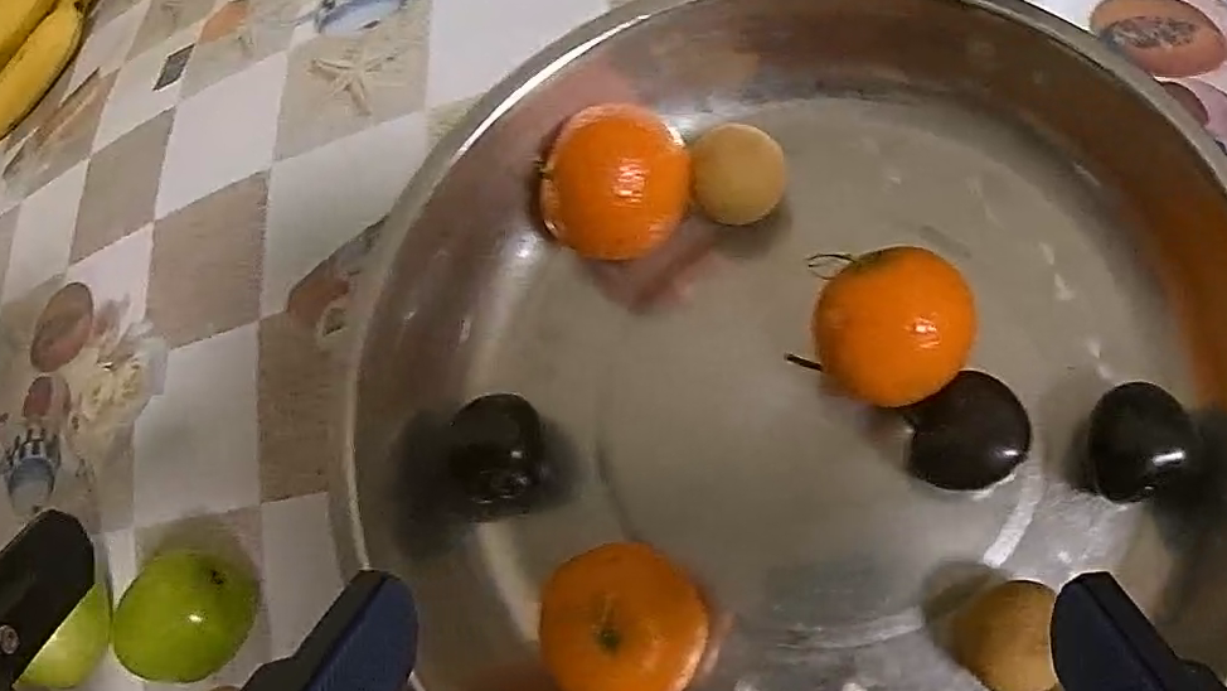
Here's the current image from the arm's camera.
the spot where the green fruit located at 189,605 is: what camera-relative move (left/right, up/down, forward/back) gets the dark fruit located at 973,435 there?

Left: 19.7 cm, down: 4.9 cm and forward: 0.2 cm.

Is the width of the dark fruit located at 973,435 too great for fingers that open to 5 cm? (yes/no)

No.

